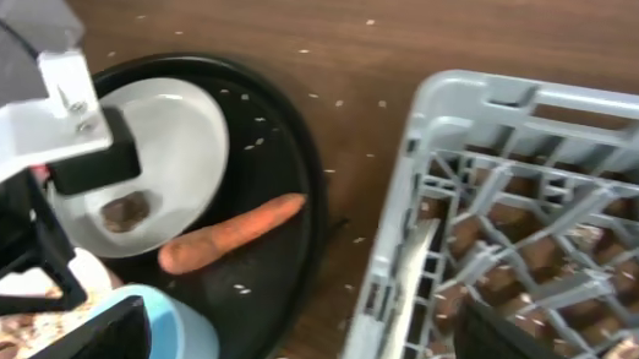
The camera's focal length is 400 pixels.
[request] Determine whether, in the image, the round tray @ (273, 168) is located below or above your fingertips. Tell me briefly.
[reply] In the image, the round tray @ (273, 168) is above the fingertips.
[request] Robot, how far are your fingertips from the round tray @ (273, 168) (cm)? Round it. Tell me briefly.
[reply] 28 cm away.
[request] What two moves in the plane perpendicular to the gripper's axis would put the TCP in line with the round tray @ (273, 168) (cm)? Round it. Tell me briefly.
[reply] Move 2 cm to the left and 8 cm down.
